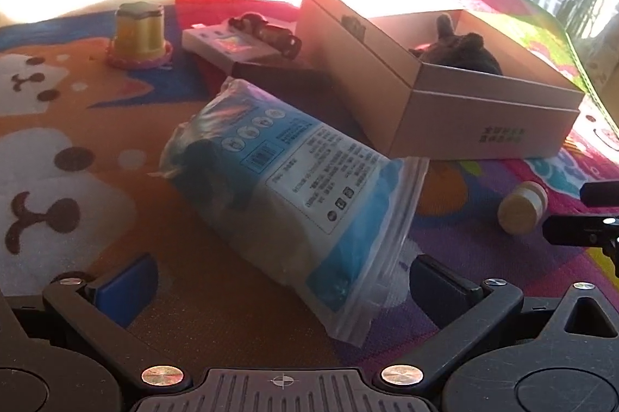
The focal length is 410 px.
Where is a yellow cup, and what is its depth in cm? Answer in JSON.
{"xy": [139, 32], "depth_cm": 28.6}
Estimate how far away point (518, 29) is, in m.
0.559
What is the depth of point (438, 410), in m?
0.052
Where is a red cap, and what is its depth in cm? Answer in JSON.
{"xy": [523, 206], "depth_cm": 20.4}
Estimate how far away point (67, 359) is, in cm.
6.0
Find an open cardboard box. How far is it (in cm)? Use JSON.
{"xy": [470, 116], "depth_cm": 24.6}
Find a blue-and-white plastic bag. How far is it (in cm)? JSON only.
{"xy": [296, 191], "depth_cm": 15.1}
